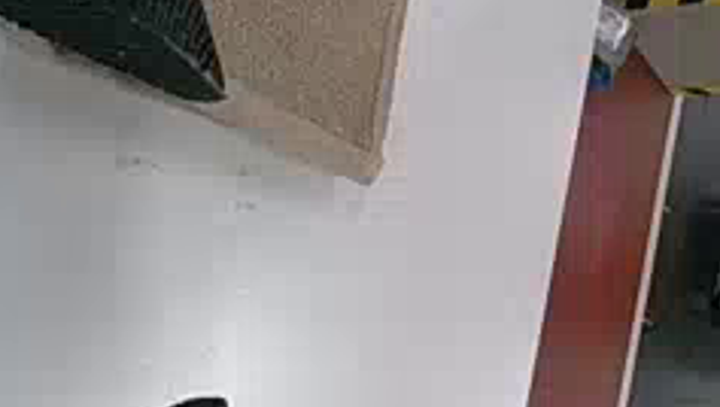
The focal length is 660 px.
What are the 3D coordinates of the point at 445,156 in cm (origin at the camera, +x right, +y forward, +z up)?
(5.1, 38.8, 2.8)

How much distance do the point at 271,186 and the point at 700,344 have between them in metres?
3.81

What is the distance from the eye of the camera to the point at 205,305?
0.28 metres

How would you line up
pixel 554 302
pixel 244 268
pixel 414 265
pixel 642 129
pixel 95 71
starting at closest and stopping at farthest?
pixel 95 71 → pixel 244 268 → pixel 414 265 → pixel 554 302 → pixel 642 129

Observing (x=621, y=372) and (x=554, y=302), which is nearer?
(x=554, y=302)

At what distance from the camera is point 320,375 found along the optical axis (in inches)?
12.89

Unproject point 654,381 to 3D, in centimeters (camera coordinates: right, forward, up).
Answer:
(142.2, 296.2, -86.0)

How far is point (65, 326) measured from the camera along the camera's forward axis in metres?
0.25

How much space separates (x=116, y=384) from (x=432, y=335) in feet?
0.60

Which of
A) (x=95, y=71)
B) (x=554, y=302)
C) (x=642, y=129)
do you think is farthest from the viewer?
(x=642, y=129)

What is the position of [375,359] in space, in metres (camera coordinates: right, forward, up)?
(0.009, 0.354, -0.084)

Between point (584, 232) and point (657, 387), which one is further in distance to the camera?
point (657, 387)

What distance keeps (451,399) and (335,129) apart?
0.617 feet

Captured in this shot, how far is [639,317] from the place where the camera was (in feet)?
9.04

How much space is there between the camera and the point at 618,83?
7.952 feet

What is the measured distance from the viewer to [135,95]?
0.26m

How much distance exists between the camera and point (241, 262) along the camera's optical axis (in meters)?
0.30

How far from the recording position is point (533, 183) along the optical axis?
45.3 cm

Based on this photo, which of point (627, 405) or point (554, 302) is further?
point (627, 405)

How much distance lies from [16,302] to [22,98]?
6.7cm

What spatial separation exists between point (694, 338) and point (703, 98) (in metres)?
1.31

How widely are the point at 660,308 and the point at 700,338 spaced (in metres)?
0.70

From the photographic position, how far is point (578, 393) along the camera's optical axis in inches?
94.12
